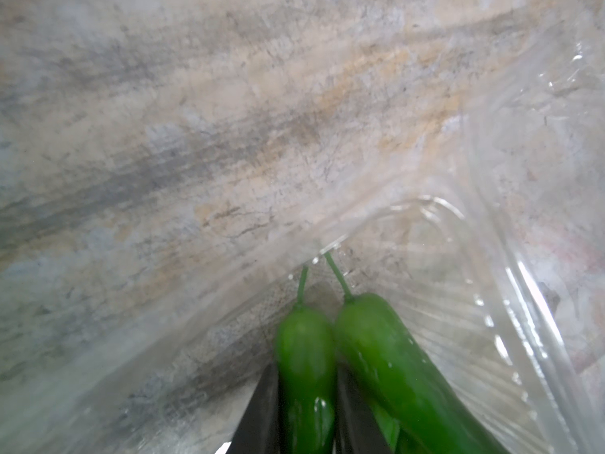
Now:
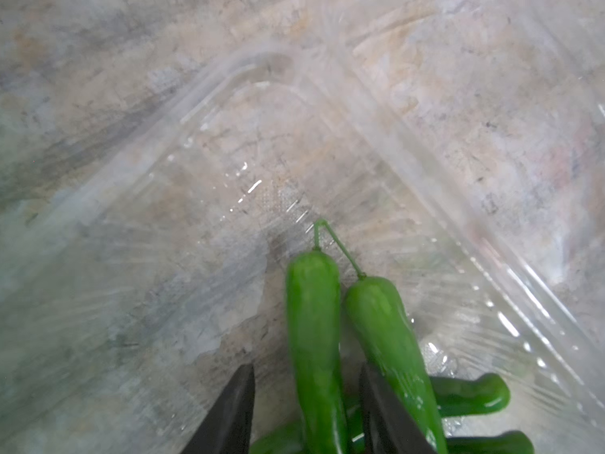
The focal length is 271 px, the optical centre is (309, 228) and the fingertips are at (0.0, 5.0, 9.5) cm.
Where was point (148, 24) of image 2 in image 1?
[152, 65]
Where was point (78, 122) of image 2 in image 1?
[48, 179]
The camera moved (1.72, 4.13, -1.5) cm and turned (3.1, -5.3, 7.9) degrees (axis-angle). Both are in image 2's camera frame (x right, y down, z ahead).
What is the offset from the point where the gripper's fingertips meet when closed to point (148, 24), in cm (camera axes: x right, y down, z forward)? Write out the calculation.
In image 1: (152, 65)
Lens distortion: small
Corrected for the turn = (152, 65) rotated by (-3.1, 5.3, -7.9) degrees = (170, 111)
Parallax in y = 111 − 24 = 87 px
Pixels from centre = 111 − 228 = -117 px
Depth = (focal length × move down − pixels from centre × move ahead) / parallax = (271 × 4.13 − (-117) × (-1.5)) / 87 = (1119.23 − 175.5) / 87 = 943.73 / 87 = 10.8 cm
Right of the camera ≈ -6.4 cm
Down from the camera ≈ -7.6 cm
Offset = (right, down, depth) − fingertips = (-6.4, -7.6, 10.8) − (0.0, 5.0, 9.5) = (-6.4, -12.6, 1.3) cm
Between the fingers? no
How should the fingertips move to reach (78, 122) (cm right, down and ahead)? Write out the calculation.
In image 1: (48, 179)
Lens distortion: small
Corrected for the turn = (48, 179) rotated by (-3.1, 5.3, -7.9) degrees = (91, 229)
Parallax in y = 229 − 122 = 107 px
Pixels from centre = 229 − 228 = 1 px
Depth = (focal length × move down − pixels from centre × move ahead) / parallax = (271 × 4.13 − 1 × (-1.5)) / 107 = (1119.23 − (-1.5)) / 107 = 1120.73 / 107 = 10.5 cm
Right of the camera ≈ -9.0 cm
Down from the camera ≈ -3.9 cm
Offset = (right, down, depth) − fingertips = (-9.0, -3.9, 10.5) − (0.0, 5.0, 9.5) = (-9.0, -8.9, 1.0) cm
Between the fingers? no
